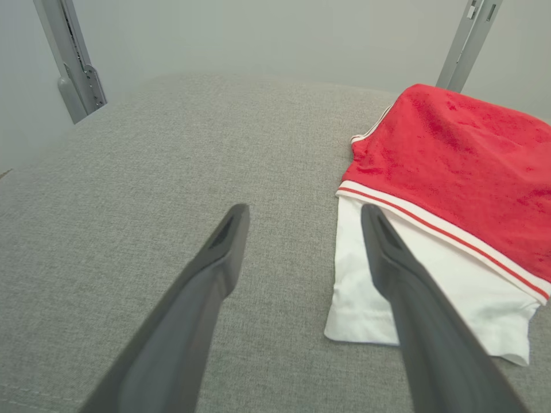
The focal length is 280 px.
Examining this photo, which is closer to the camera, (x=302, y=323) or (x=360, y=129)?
(x=302, y=323)

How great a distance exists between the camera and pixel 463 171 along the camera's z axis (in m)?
0.21

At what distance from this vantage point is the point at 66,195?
234mm

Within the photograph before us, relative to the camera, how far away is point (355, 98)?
1.302 ft

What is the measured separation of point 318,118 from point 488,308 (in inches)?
10.00

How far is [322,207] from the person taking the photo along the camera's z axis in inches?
8.95

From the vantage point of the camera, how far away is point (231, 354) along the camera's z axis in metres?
0.16

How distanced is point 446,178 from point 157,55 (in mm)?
821

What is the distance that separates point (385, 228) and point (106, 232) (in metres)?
0.20

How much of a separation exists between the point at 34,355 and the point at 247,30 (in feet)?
2.47

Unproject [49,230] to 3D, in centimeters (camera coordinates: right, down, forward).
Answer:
(-16.2, 1.8, 20.9)

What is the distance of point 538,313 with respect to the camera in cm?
17.3

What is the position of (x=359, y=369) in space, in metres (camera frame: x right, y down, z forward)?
(0.048, 0.093, 0.158)

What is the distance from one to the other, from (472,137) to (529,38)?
2.202ft

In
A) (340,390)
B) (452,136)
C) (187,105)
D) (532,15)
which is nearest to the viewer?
(340,390)

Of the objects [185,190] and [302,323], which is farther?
[185,190]

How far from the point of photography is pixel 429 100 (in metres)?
0.26

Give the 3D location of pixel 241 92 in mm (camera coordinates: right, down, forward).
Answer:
(-47, -161, 392)

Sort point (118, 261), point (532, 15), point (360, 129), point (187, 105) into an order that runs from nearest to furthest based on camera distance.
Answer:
point (118, 261), point (360, 129), point (187, 105), point (532, 15)

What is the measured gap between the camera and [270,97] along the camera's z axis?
381 millimetres

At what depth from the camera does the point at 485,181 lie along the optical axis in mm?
207

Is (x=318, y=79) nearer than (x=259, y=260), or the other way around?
(x=259, y=260)

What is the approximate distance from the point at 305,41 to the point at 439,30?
326 mm
